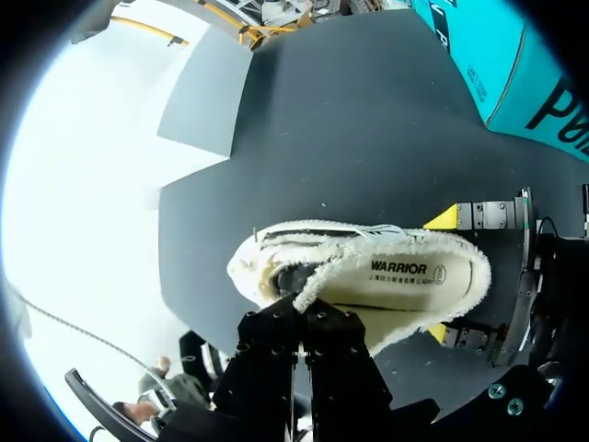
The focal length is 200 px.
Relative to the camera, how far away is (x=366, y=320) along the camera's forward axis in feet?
0.47

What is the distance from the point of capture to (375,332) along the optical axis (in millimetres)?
122

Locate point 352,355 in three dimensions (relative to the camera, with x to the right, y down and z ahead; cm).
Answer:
(2.0, 5.1, 6.2)

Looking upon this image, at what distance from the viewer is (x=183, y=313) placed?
0.41 meters

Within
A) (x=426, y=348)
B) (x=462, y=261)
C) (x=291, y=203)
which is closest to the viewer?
(x=462, y=261)

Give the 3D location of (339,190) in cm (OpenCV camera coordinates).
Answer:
(4.3, -4.0, 20.9)

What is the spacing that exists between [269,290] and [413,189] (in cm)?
16.6

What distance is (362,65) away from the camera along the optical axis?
0.619ft

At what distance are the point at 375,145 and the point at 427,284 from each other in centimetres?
14.9

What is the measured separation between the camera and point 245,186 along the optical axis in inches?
11.19

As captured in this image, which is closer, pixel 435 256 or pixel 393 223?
pixel 435 256

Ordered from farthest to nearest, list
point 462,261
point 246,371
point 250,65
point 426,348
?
point 250,65, point 426,348, point 462,261, point 246,371

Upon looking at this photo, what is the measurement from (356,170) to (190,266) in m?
0.38

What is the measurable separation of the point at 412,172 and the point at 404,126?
5.4 cm

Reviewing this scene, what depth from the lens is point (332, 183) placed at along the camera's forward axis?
0.21 m

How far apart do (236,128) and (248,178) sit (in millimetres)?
112

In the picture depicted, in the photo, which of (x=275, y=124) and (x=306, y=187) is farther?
(x=275, y=124)

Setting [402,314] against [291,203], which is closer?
[402,314]

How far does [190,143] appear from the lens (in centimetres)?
24.0

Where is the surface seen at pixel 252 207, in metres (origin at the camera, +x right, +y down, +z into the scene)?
(-0.068, -0.027, 0.274)

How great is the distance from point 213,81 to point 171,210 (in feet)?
1.12

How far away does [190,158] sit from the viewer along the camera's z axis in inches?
11.49

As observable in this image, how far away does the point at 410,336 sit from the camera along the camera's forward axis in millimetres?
158
